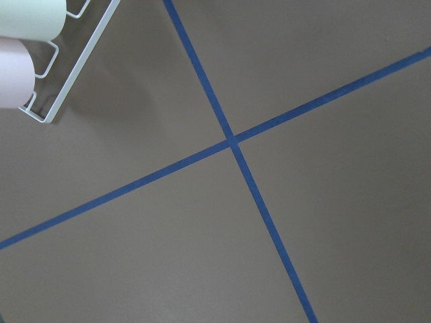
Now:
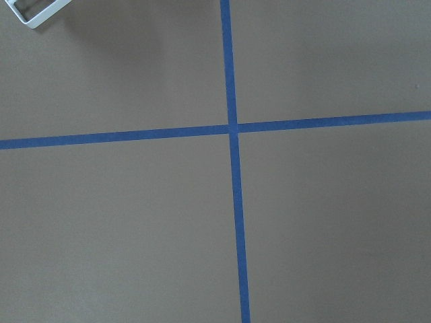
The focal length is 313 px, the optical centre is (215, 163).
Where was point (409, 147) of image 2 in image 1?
[401, 97]
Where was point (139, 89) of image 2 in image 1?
[144, 138]
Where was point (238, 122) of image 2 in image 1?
[234, 134]
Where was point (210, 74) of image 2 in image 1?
[196, 103]
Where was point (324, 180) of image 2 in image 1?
[330, 156]
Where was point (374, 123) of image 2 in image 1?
[357, 88]
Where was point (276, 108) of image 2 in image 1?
[262, 110]
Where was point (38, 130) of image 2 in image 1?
[81, 199]
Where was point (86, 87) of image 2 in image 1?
[104, 152]
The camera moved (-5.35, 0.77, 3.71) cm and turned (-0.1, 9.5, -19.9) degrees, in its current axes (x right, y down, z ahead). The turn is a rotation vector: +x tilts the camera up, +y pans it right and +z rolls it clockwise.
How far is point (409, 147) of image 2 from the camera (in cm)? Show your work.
Match in image 1: (401, 97)
Lens distortion: small
With the camera's turn undone = (401, 97) rotated by (0.1, -9.5, 19.9) degrees = (348, 155)
Disparity in x = 348 - 409 = -61 px
Pixels from centre = 348 - 215 = 133 px
Depth = (focal length * move right - pixels from centre * move ahead) / disparity = (313 * (-5.35) - 133 * 3.71) / (-61) = (-1674.55 - 493.43) / (-61) = -2167.98 / (-61) = 35.5 cm
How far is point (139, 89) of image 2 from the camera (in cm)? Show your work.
Match in image 1: (144, 138)
Lens distortion: small
With the camera's turn undone = (144, 138) rotated by (0.1, -9.5, 19.9) degrees = (102, 103)
Disparity in x = 102 - 139 = -37 px
Pixels from centre = 102 - 215 = -113 px
Depth = (focal length * move right - pixels from centre * move ahead) / disparity = (313 * (-5.35) - (-113) * 3.71) / (-37) = (-1674.55 - (-419.23)) / (-37) = -1255.32 / (-37) = 33.9 cm
